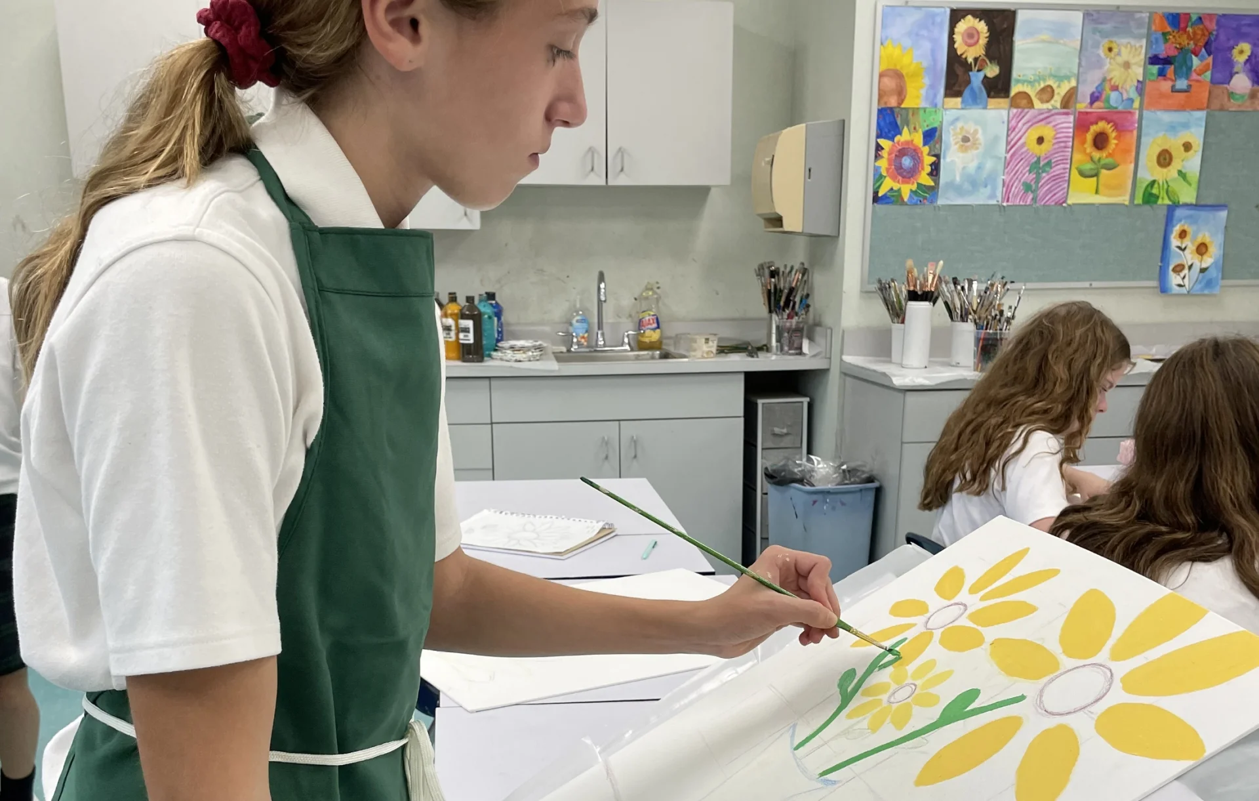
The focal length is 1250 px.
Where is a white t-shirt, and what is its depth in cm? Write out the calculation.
Position in the image: (180, 422)
Opposite edges: (99, 689), (281, 100)
Apparent span = sqrt((281 - 99)^2 + (689 - 100)^2) = 616 px
True span ≈ 42.2 cm
Distance = focal length * true span / apparent span = 1250 * 42.2 / 616 = 85.6 cm
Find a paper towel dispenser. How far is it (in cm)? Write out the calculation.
Position in the image: (800, 179)
Opposite edges: (791, 232), (810, 123)
Apparent span = sqrt((810 - 791)^2 + (232 - 123)^2) = 111 px
True span ≈ 38.8 cm
Distance = focal length * true span / apparent span = 1250 * 38.8 / 111 = 436.9 cm
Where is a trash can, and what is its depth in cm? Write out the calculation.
Position in the image: (825, 523)
Opposite edges: (770, 505), (870, 536)
Apparent span = sqrt((870 - 770)^2 + (536 - 505)^2) = 105 px
True span ≈ 34.4 cm
Distance = focal length * true span / apparent span = 1250 * 34.4 / 105 = 409.5 cm
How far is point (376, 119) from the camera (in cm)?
101.7
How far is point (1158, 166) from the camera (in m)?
4.495
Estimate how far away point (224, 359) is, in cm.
85.5
